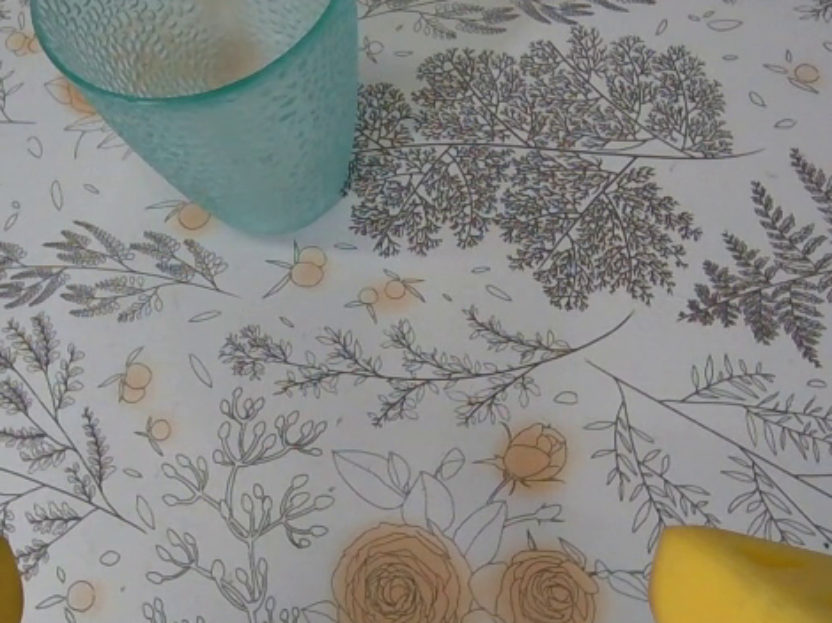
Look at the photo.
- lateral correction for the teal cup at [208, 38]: Left.
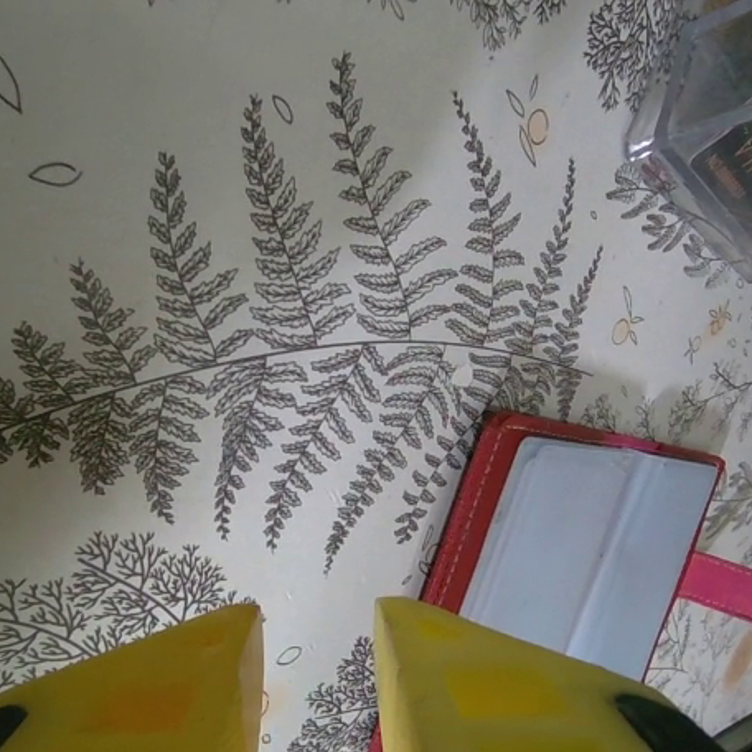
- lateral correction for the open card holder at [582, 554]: Right.
